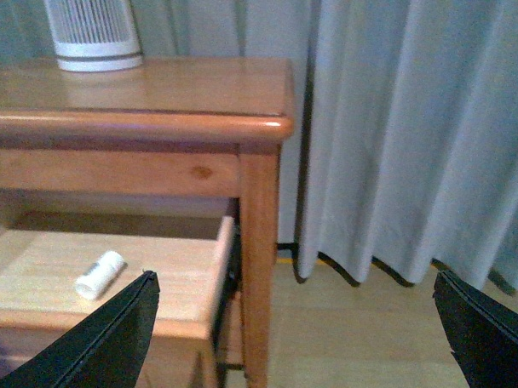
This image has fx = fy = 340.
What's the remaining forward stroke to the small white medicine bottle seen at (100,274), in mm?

About 217 millimeters along the axis.

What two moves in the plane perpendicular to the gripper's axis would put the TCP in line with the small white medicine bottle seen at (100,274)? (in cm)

The gripper should go 19.7 centimeters to the left and 18.7 centimeters down.

